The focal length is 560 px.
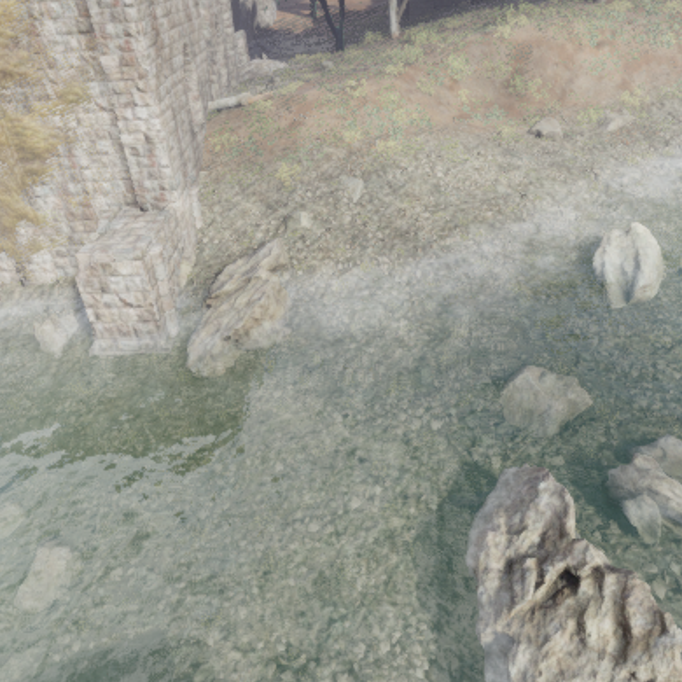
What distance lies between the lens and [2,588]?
11344 millimetres

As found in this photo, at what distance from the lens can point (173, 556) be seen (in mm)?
11406

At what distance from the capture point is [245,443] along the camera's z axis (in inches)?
526

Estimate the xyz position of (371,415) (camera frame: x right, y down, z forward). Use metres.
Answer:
(0.69, 1.72, 13.56)

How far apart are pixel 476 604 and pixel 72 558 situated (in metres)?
7.95

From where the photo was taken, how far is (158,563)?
11.3 metres

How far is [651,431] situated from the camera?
41.6 feet

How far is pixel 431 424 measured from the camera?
43.4 feet

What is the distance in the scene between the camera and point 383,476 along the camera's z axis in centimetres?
1229

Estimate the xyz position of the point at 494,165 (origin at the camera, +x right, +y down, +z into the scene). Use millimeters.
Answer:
(5631, -6597, 20892)

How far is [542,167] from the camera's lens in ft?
68.9

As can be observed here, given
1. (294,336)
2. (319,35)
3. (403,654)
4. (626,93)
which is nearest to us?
(403,654)

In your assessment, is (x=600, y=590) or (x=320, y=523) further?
(x=320, y=523)

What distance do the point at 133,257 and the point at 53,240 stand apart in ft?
18.2

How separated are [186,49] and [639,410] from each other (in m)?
18.6

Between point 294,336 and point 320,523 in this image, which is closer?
point 320,523

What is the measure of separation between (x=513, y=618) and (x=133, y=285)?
1163 centimetres

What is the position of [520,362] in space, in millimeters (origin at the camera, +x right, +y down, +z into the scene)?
(4417, 488, 14405)

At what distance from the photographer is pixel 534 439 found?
12.6m

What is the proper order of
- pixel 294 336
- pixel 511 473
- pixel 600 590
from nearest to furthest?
pixel 600 590 < pixel 511 473 < pixel 294 336

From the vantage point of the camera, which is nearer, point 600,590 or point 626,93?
point 600,590

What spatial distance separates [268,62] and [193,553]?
1103 inches

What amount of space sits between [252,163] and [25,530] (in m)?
14.5
